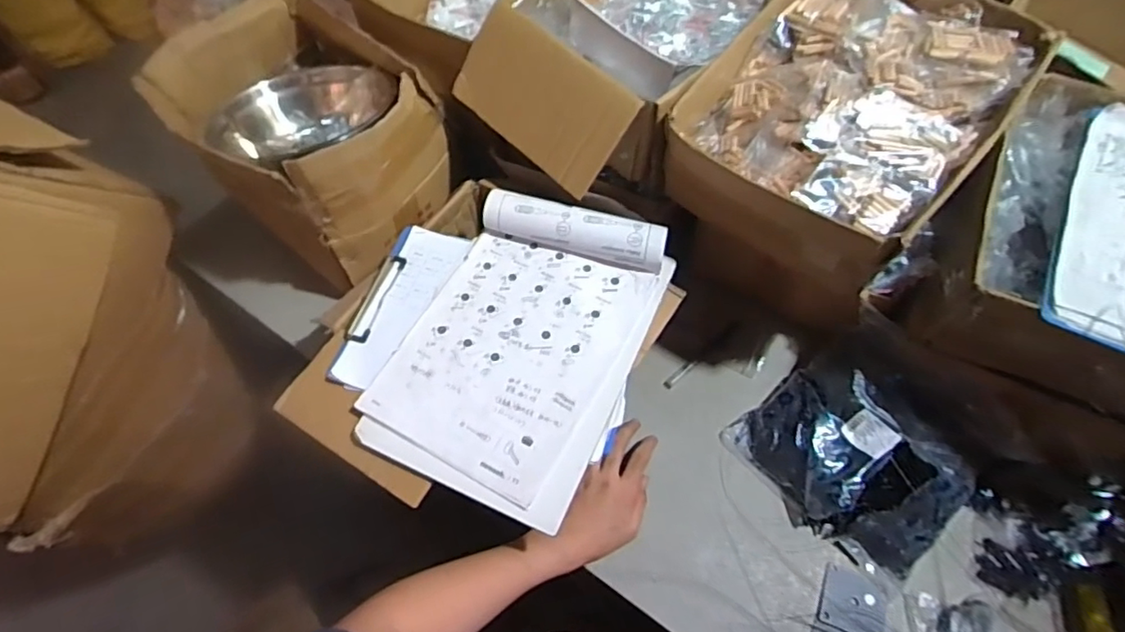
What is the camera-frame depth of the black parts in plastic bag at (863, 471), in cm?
65.4
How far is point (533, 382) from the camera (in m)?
0.591
